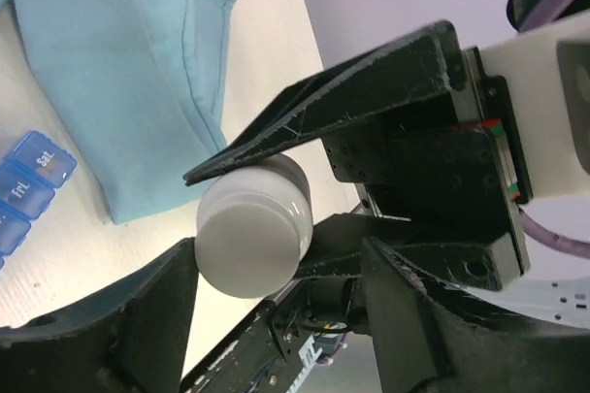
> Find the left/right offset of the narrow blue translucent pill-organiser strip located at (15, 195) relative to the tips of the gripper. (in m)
left 0.180 m
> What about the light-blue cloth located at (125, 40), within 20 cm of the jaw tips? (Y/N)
N
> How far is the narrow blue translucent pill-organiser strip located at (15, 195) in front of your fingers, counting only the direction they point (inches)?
around 3.3 in
